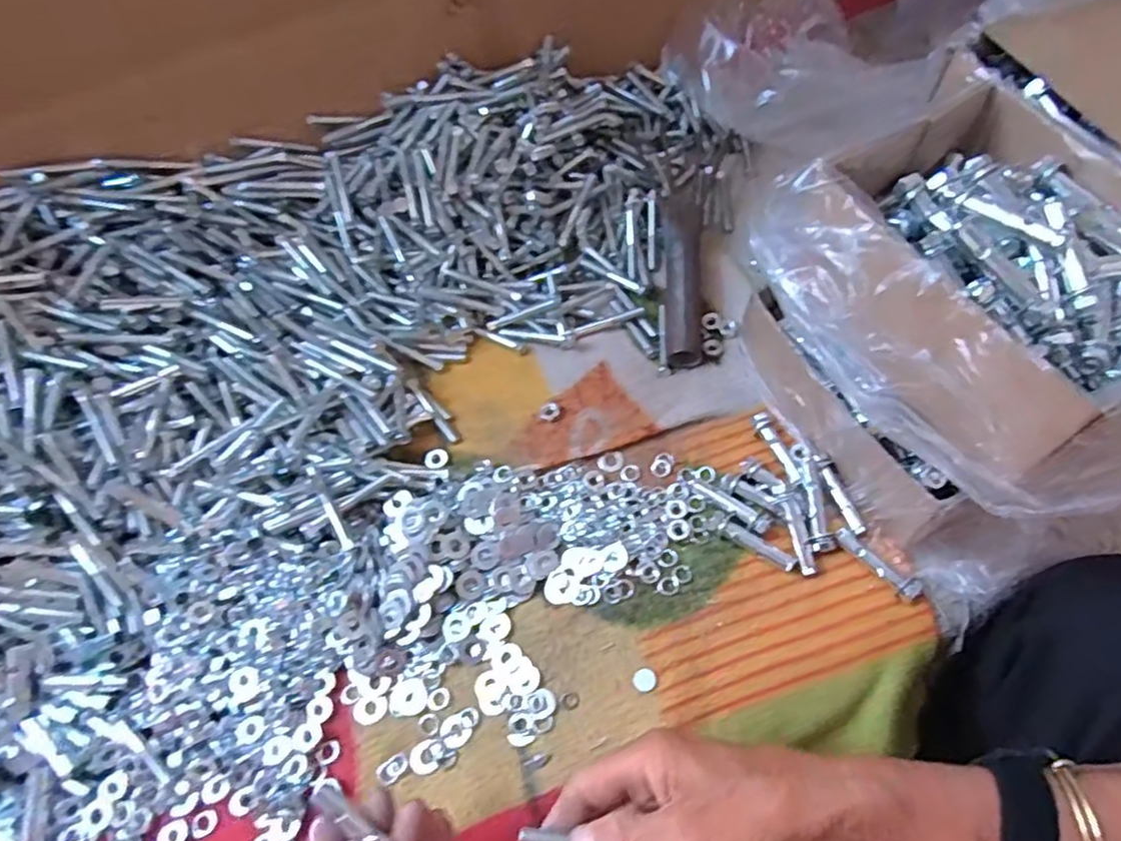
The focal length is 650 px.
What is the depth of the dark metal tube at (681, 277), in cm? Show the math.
Edges: (681, 186), (684, 369)
Physical size ≈ 13.3 cm
Apparent size = √((684 - 681)² + (369 - 186)²) = 183 px
Depth = focal length · physical size / apparent size = 650 · 13.3 / 183 = 47.2 cm
